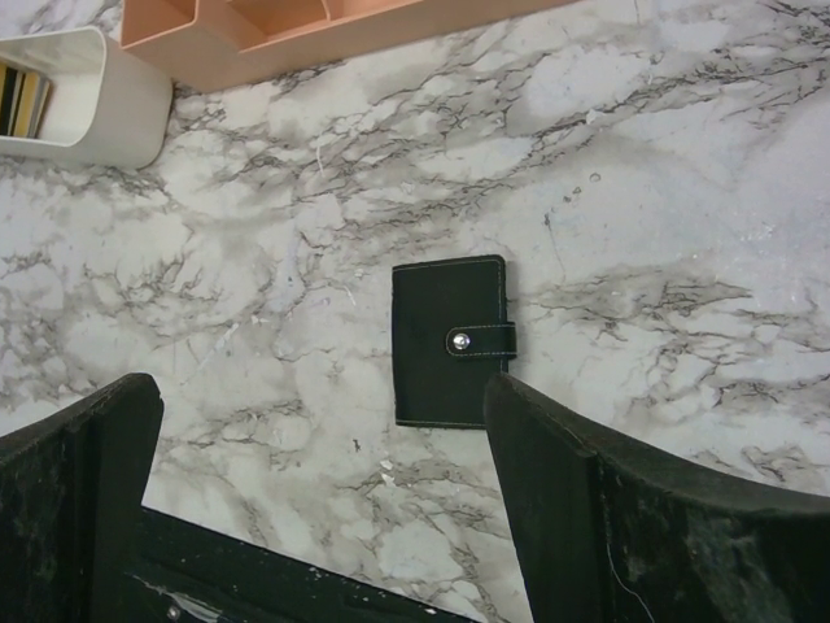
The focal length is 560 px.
To line the gripper up with the card holder at (451, 327), it needs to move 7.5 cm to the right.
The forward distance from the fingertips along the gripper's pointing direction to the card holder at (451, 327) is 13.7 cm.
